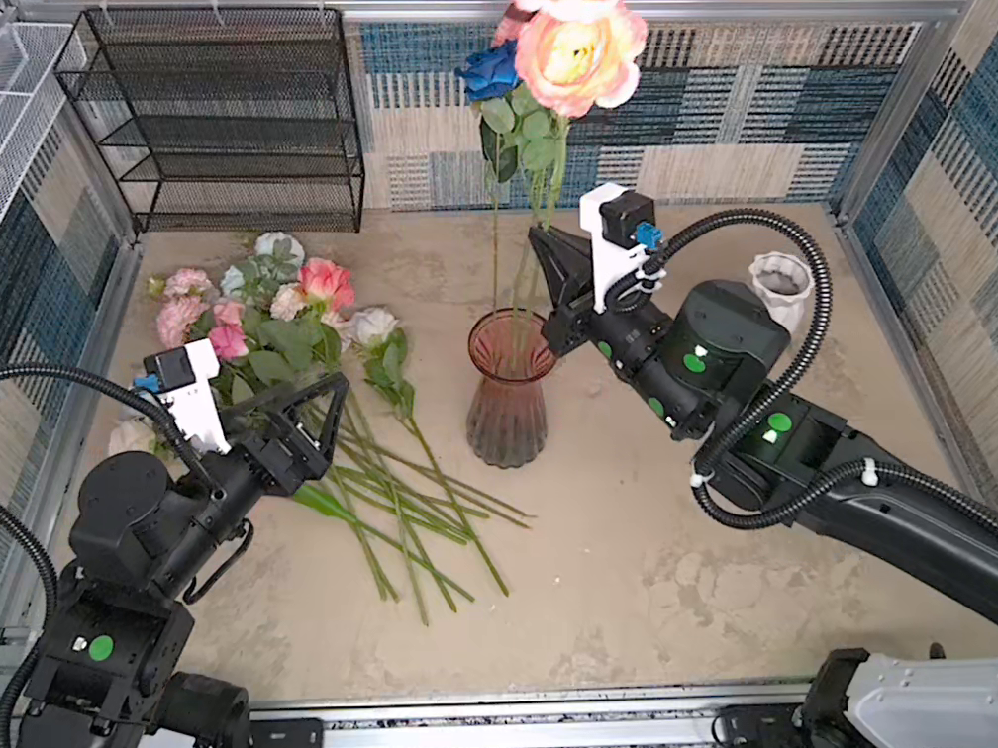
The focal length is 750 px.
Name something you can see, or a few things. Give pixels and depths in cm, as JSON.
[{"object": "black wire mesh shelf", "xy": [209, 120], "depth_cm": 112.7}]
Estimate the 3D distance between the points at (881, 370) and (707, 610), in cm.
45.4
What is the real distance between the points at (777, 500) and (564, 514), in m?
0.41
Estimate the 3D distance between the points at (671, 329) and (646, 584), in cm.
47.1
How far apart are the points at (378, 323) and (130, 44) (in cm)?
50.8
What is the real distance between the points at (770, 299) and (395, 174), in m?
0.63
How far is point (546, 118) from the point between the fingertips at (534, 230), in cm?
16.2
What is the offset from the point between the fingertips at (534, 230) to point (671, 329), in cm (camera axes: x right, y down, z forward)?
8.0, 7.8, -13.8
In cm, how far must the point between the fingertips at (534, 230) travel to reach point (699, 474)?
24.4
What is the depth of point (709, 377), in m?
0.50
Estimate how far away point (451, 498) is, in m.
0.91
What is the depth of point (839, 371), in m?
1.04
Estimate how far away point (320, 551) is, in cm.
88.0
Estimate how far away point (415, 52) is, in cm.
105.8
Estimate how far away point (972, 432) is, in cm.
99.4
